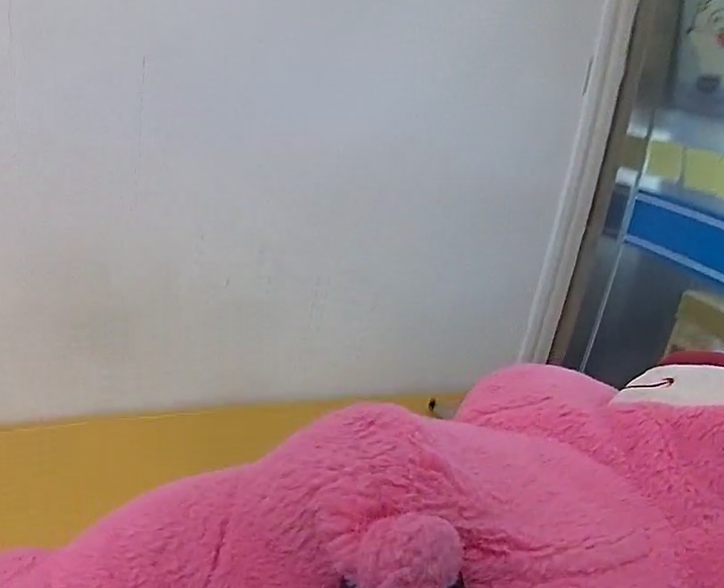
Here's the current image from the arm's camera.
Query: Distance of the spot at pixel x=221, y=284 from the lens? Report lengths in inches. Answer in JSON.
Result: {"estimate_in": 29.5}
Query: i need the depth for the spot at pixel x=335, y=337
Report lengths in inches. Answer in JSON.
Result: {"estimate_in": 33.2}
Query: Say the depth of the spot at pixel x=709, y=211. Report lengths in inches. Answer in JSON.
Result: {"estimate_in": 31.0}
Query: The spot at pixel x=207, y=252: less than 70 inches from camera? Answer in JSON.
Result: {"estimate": true}
